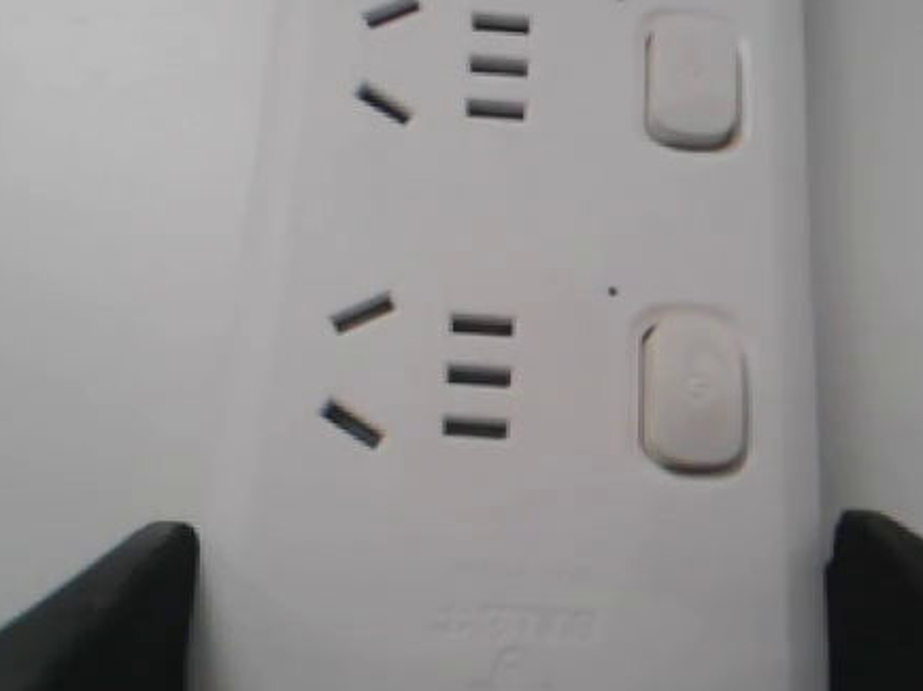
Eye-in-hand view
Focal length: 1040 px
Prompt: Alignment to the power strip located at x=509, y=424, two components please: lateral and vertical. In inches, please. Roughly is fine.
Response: left 0 in and up 1 in

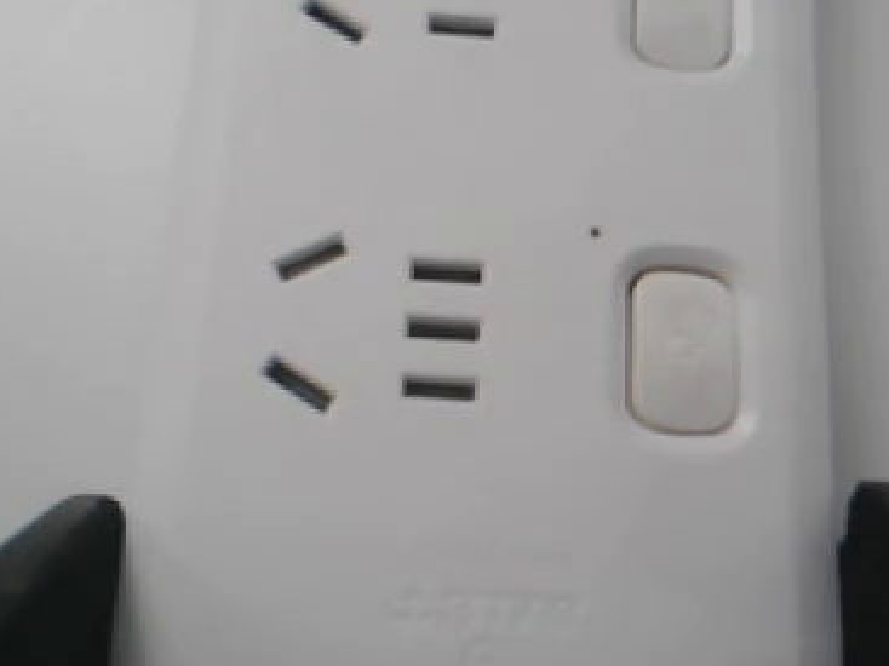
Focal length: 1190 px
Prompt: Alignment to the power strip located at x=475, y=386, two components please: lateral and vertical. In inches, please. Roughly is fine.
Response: left 0 in and up 1 in

